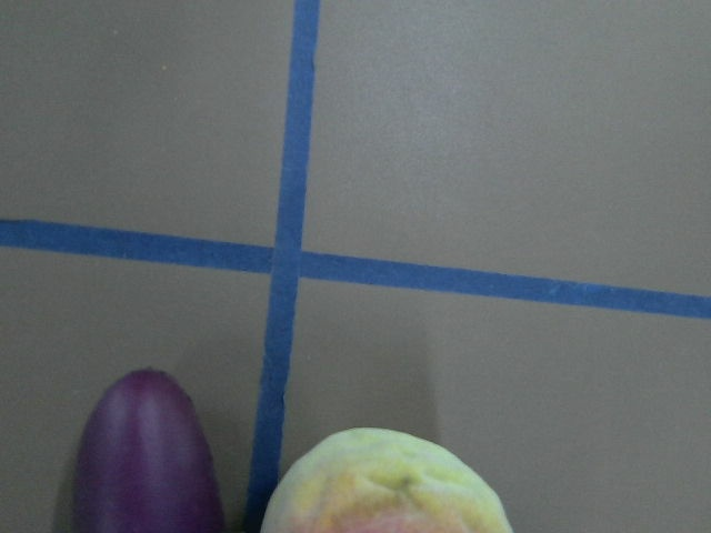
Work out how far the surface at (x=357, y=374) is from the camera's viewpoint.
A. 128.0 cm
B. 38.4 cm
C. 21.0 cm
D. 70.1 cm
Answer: C
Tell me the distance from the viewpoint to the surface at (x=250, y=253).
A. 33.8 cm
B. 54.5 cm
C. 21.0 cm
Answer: C
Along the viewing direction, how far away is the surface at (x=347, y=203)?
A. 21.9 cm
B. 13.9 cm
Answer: A
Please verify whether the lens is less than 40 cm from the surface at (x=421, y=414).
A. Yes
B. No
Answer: A
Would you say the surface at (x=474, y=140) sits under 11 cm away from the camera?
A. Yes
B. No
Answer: B
